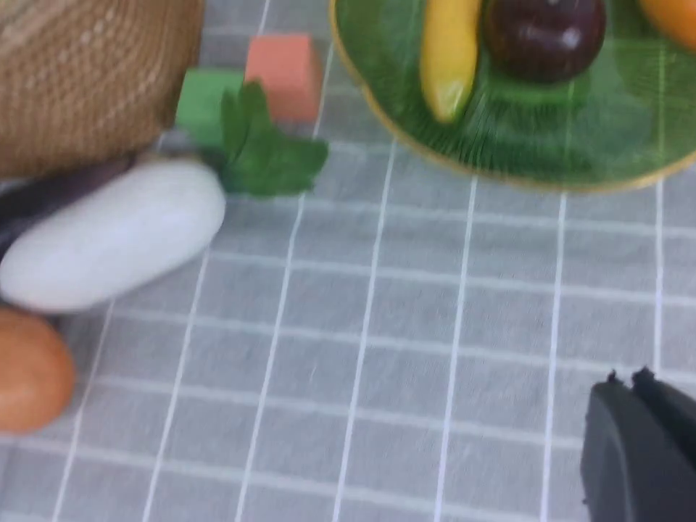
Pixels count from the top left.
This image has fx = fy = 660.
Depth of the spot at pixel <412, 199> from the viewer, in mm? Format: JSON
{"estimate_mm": 371}
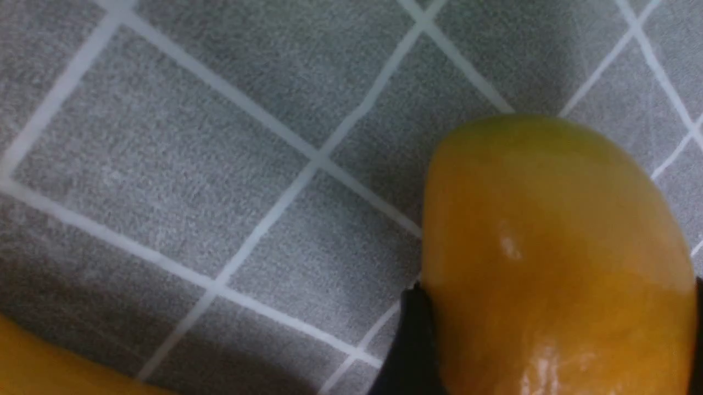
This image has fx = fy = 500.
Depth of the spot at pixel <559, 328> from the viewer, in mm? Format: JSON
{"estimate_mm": 84}
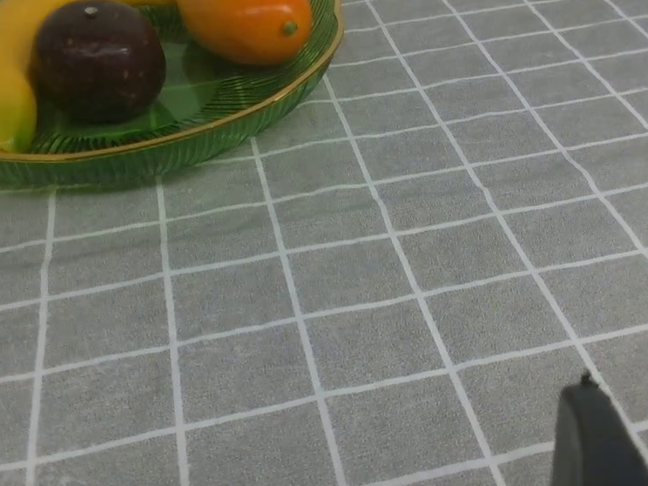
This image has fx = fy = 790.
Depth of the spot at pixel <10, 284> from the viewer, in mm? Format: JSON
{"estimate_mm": 333}
